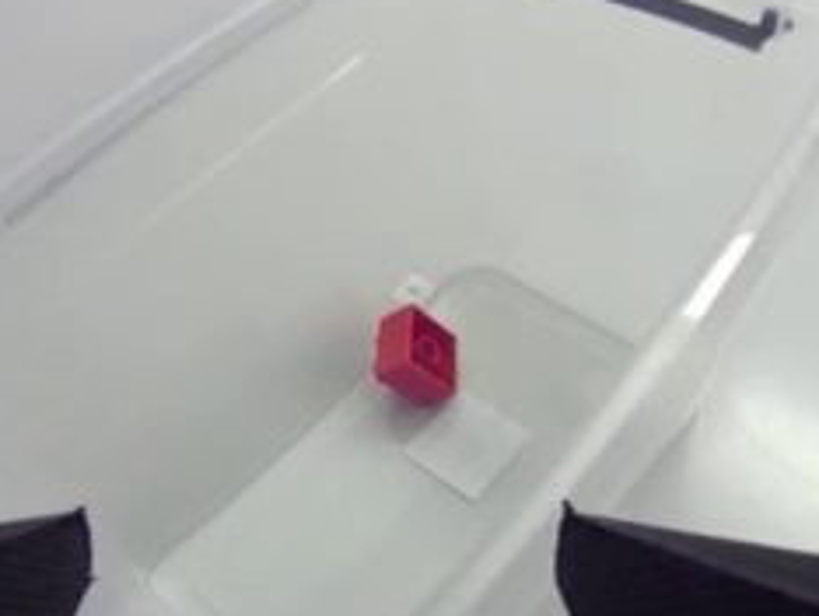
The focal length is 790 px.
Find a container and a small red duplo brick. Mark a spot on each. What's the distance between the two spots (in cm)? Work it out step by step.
Container: at (295, 600), depth ~ 30.7 cm
Small red duplo brick: at (411, 334), depth ~ 33.3 cm
Offset in the image plane ~ 11.8 cm
Depth offset = 33.3 - 30.7 = 2.6 cm
Distance = sqrt(offset in the image plane**2 + depth offset**2) = sqrt(11.8**2 + 2.6**2) = 12.1 cm
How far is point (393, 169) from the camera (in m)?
0.33
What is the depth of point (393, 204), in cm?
34.0
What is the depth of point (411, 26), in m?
0.30
